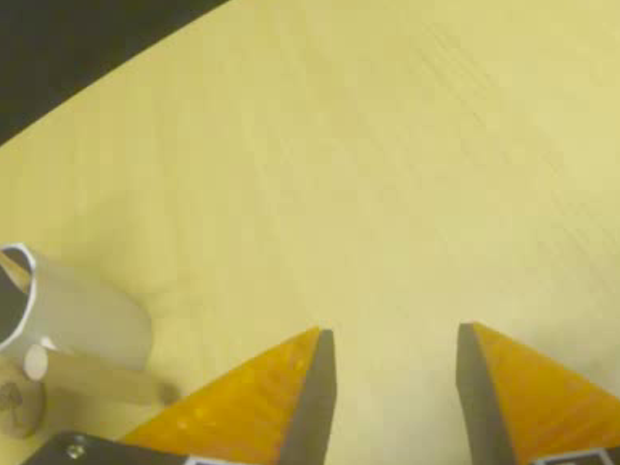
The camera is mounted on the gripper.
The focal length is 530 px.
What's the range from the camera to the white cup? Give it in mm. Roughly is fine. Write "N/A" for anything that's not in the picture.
275 millimeters.
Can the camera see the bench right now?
Yes.
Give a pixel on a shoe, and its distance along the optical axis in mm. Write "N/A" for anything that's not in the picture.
N/A
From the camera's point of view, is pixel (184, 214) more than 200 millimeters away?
Yes.
